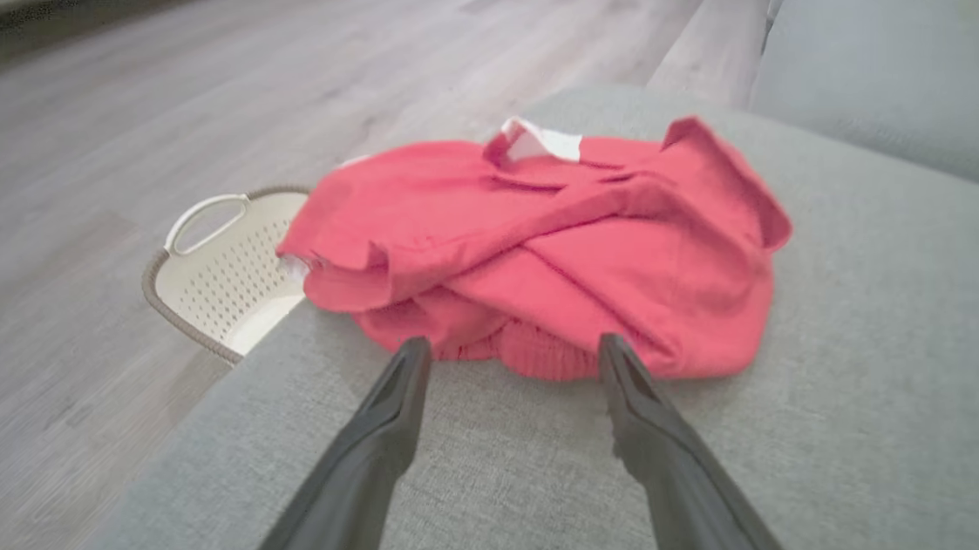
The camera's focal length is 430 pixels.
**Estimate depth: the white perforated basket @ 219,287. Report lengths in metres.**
About 0.566m.

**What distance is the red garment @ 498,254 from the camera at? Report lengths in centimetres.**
About 14.6cm.

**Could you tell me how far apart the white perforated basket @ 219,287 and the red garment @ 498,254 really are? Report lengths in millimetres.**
About 574mm.

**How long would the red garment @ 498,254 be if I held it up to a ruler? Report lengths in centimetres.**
About 21.4cm.

